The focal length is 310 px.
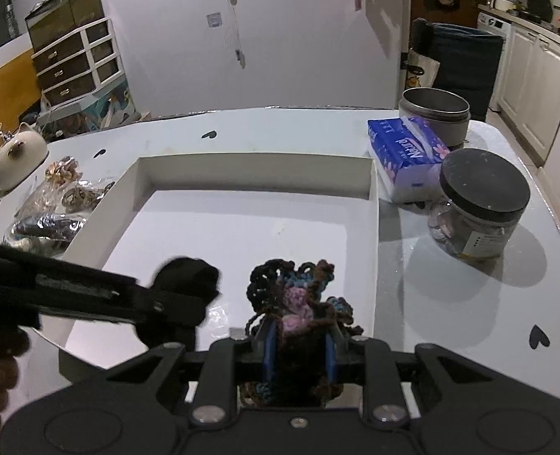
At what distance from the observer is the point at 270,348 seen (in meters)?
0.096

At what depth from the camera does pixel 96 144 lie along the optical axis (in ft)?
1.989

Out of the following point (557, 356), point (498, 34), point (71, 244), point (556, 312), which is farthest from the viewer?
point (498, 34)

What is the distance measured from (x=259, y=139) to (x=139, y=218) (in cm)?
22.4

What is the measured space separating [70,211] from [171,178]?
0.682ft

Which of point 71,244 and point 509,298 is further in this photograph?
point 71,244

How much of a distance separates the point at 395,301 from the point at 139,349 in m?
0.244

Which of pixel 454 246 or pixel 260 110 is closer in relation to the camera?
pixel 454 246

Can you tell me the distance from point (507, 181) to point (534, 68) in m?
2.070

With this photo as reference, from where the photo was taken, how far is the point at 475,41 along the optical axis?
0.831 metres

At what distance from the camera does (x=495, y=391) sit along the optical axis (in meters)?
0.050

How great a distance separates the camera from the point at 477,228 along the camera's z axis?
0.243 meters

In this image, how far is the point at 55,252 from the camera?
0.373 metres

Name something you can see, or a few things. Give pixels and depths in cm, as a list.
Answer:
- white tray (250, 168): 37.8 cm
- crocheted scrunchie (295, 293): 12.8 cm

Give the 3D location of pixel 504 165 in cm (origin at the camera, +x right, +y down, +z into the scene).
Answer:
(23.2, -7.1, 25.6)

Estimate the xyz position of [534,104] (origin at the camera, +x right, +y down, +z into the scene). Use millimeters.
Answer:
(1672, -876, 1416)

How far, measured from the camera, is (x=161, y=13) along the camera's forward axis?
0.948 m

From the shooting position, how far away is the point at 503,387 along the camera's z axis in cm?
5.1
